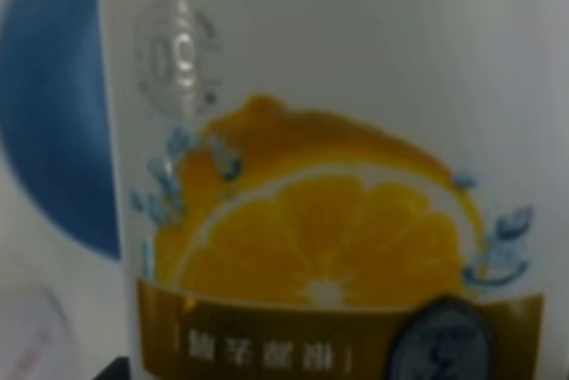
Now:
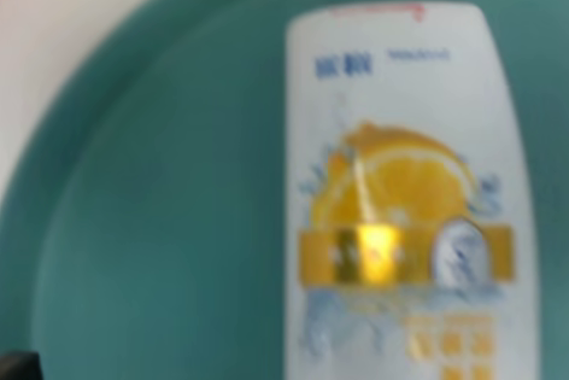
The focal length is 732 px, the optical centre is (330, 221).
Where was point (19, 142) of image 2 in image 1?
out of view
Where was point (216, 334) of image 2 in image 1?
out of view
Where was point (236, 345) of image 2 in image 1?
out of view
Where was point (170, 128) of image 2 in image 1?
out of view
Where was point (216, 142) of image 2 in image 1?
out of view
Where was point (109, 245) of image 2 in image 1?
out of view
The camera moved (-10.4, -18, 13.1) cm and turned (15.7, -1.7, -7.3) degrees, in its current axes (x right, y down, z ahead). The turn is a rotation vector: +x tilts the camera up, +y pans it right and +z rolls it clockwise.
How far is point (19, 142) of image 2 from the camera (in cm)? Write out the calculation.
Same point in image 1: out of view, so can't triangulate
Depth by eye ~ 21.2 cm
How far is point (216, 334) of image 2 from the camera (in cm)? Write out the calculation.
Same point in image 1: out of view, so can't triangulate
Depth by eye ~ 19.9 cm
